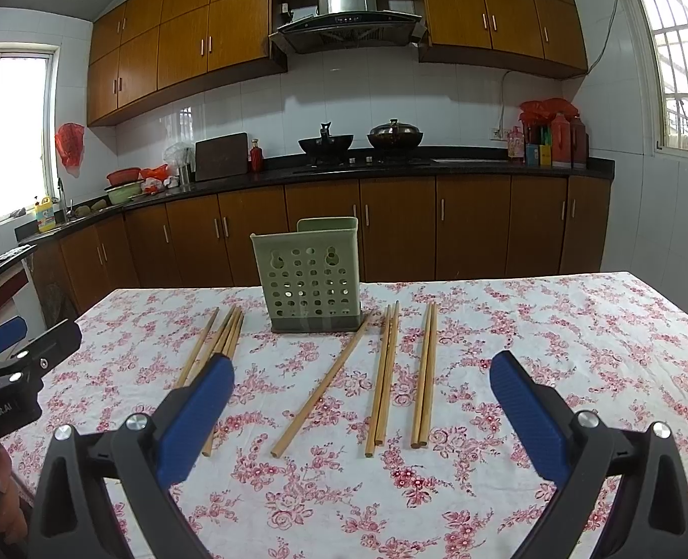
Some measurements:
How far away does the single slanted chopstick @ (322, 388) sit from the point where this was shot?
12.6 inches
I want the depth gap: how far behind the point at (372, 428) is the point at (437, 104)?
59.3 inches
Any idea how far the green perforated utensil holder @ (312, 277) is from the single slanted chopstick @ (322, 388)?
5.6 inches
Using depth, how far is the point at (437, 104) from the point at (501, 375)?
84.0 inches
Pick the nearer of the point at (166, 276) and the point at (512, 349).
the point at (512, 349)
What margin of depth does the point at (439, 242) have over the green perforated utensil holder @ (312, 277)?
46.2 inches
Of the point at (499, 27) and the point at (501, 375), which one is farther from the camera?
the point at (499, 27)
